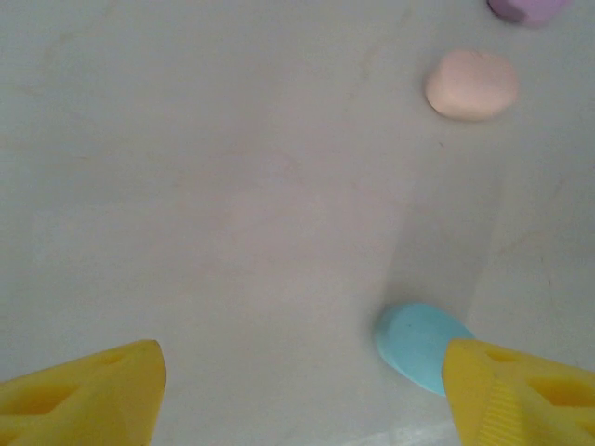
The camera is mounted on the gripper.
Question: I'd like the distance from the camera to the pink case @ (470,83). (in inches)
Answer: ~9.1 inches

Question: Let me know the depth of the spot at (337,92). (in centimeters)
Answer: ~24.0 centimeters

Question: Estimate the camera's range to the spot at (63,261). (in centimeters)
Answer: ~19.0 centimeters

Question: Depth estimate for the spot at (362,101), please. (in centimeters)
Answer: ~24.3 centimeters

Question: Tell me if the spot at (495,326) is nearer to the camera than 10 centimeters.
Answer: no

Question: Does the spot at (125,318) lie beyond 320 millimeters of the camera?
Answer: no

